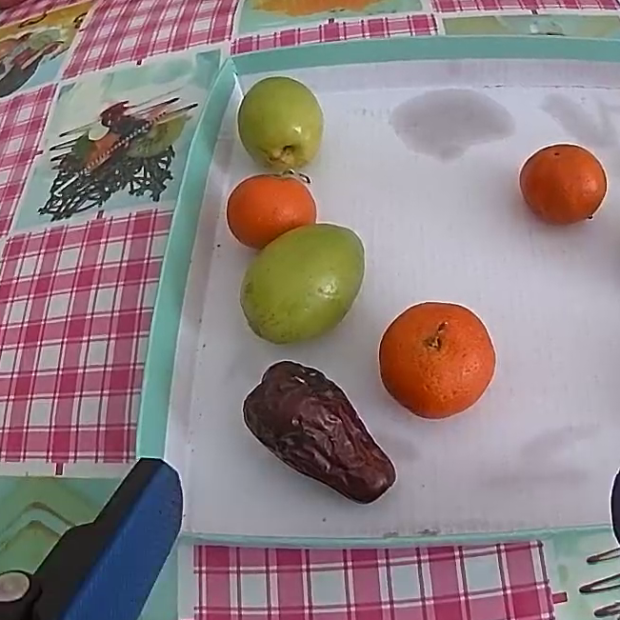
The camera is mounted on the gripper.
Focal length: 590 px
width of the green fruit seen at (302, 285) in millimetres?
Answer:
47
Give me the width of the wrinkled dark fruit seen at (297, 410), please. (Unit: millimetres)
Answer:
28
Could you tell me how long the wrinkled dark fruit seen at (297, 410) is in the real world in millimetres?
Answer:
53
Say the depth of the green fruit seen at (302, 285). (Unit: millimetres)
Answer:
197
How much distance lies between the green fruit seen at (302, 285) and the wrinkled dark fruit seen at (297, 410), point to point in millimetres?
Answer:
44
Estimate the camera's range to the wrinkled dark fruit seen at (297, 410). (Unit: millimetres)
Answer:
177
